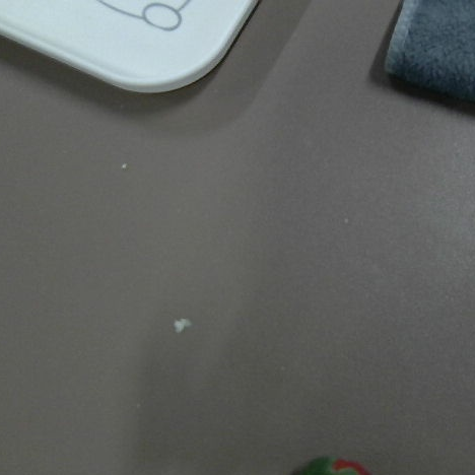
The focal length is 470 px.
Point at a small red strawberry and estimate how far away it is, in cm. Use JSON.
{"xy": [330, 473], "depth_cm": 15.0}
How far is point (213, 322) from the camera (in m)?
0.174
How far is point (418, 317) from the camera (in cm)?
17.2
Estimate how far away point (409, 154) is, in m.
0.189
